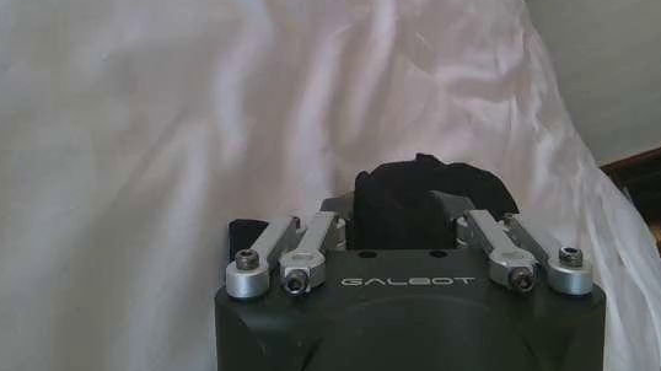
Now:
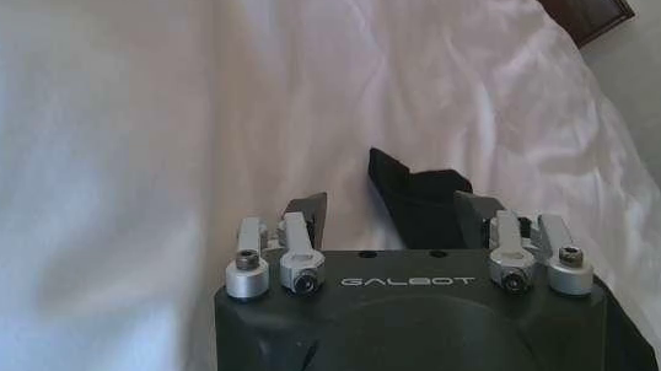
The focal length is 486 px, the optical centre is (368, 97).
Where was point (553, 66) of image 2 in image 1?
out of view
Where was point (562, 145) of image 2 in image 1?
[479, 67]
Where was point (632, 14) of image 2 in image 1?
out of view
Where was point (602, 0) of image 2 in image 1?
out of view
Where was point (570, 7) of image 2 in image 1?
out of view
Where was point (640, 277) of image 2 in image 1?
[542, 209]
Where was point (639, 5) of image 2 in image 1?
out of view
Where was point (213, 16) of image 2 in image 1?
out of view
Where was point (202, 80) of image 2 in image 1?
out of view
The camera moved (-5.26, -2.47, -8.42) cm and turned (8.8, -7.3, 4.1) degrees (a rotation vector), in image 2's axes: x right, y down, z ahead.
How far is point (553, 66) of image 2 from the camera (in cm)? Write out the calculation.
In image 1: out of view, so can't triangulate
Depth by eye ~ 93.3 cm
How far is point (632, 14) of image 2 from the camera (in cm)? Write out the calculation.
In image 1: out of view, so can't triangulate
Depth by eye ~ 276.1 cm
